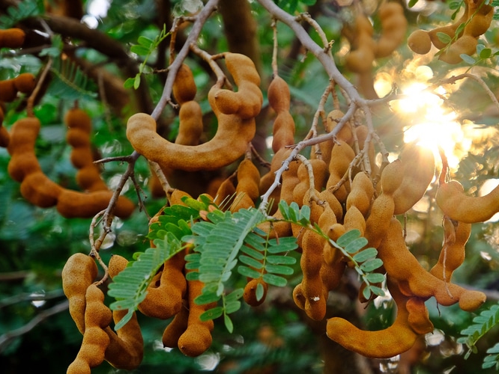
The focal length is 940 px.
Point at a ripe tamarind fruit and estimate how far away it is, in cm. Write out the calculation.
Pixel: (226, 126)
Endpoints: (150, 159), (259, 95)
Size in pixels = √((259 − 150)² + (159 − 95)²) = 126 px
True size ≈ 9.9 cm
Depth = focal length × true size ÷ size in pixels = 940 × 9.9 ÷ 126 = 73.9 cm
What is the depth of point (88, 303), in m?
0.678
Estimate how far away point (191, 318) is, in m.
0.688
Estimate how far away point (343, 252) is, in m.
0.633
